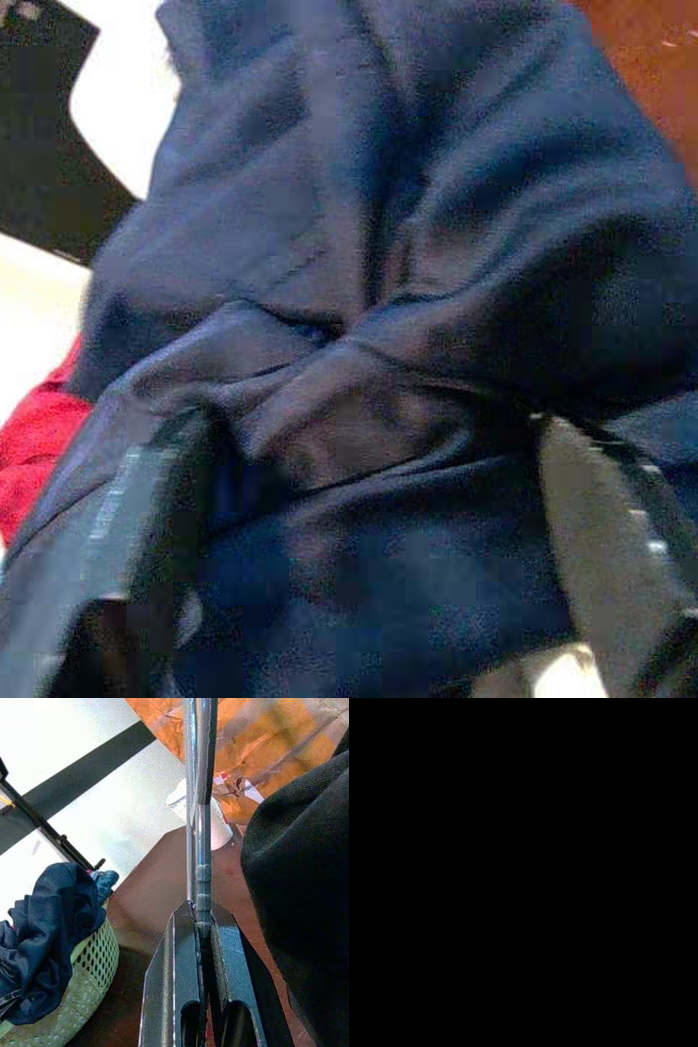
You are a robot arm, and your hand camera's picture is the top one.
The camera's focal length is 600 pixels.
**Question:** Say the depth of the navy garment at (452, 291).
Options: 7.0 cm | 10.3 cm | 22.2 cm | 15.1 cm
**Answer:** 10.3 cm

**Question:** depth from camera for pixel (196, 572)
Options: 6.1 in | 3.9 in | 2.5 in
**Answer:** 3.9 in

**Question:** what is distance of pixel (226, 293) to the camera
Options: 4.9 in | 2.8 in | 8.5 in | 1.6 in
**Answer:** 4.9 in

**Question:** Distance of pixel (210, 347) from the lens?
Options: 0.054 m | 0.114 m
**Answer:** 0.114 m

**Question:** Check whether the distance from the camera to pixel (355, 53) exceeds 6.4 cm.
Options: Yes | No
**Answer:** Yes

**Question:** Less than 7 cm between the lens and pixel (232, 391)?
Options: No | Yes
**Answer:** No

